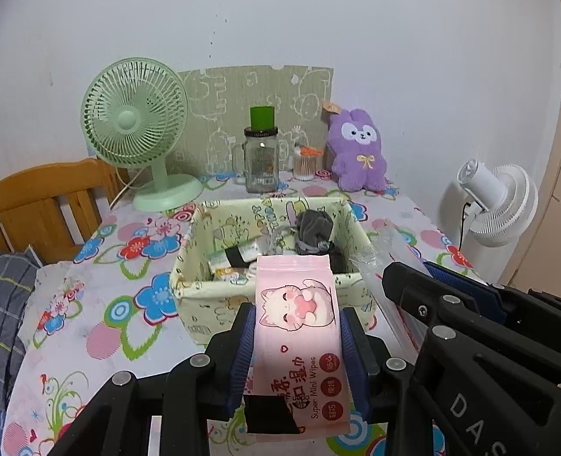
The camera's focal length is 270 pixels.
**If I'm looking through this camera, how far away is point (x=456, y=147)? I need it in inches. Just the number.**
28.1

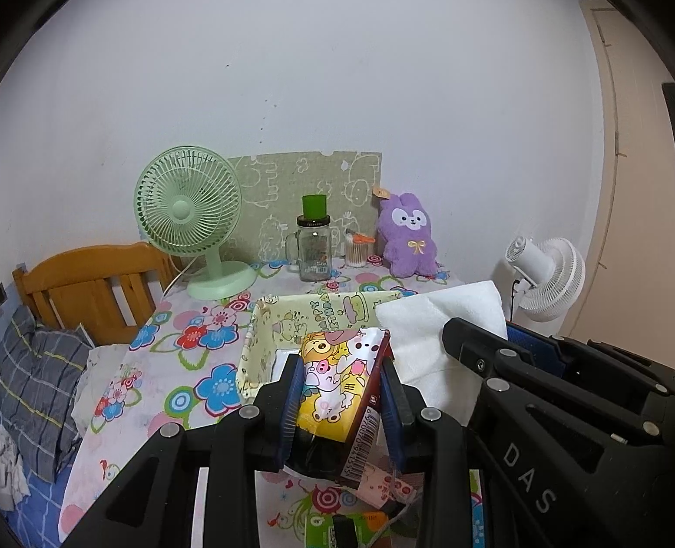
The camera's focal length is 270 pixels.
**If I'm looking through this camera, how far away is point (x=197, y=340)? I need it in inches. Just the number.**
16.1

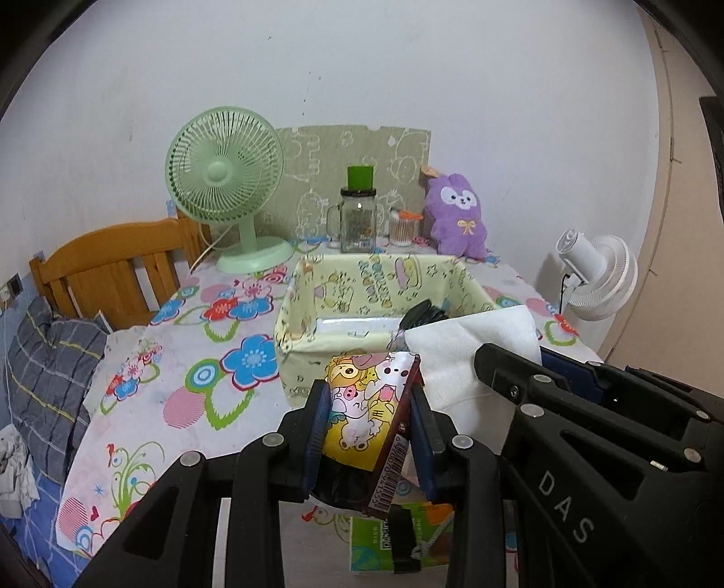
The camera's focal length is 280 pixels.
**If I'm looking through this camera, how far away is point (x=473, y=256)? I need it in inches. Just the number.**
23.0

